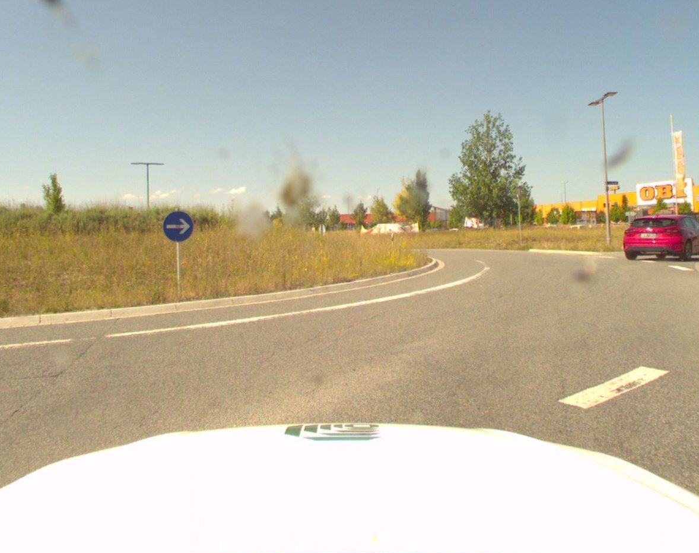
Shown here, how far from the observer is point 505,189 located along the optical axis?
4986 centimetres

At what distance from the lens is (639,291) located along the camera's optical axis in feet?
35.1

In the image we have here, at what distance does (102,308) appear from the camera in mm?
9289

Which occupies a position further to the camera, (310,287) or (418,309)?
(310,287)

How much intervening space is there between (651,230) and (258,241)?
11.9 m

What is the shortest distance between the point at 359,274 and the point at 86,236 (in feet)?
21.9

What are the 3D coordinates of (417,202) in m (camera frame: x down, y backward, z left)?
(-8.12, -63.62, -7.36)

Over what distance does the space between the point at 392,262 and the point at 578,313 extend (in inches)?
266

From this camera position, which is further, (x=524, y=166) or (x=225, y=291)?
(x=524, y=166)

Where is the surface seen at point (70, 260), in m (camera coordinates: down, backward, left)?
(-0.36, -12.52, 6.18)

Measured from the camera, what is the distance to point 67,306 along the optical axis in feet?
30.2

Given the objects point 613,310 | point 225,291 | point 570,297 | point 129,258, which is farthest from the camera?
point 129,258

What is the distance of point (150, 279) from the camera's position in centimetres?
1169

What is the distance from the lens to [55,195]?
17.9 metres

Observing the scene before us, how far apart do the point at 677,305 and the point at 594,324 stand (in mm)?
2319

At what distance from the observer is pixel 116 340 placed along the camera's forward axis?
7.19m

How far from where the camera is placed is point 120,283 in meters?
11.5

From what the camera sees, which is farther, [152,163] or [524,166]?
[524,166]

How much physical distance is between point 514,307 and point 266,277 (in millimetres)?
4874

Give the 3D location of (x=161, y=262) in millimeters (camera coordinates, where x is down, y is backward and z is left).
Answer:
(-302, -12252, 4058)

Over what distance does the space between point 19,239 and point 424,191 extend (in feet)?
156

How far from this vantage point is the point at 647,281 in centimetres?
1221

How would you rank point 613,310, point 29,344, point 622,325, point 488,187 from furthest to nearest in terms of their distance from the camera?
1. point 488,187
2. point 613,310
3. point 622,325
4. point 29,344
